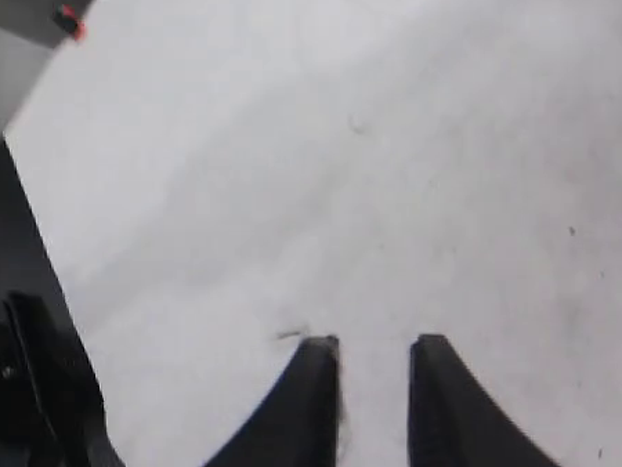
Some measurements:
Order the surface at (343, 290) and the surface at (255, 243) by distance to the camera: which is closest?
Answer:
the surface at (343, 290)
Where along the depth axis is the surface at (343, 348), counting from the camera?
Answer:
approx. 13.8 inches
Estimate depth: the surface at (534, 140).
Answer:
approx. 12.4 inches
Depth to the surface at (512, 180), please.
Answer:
approx. 12.5 inches
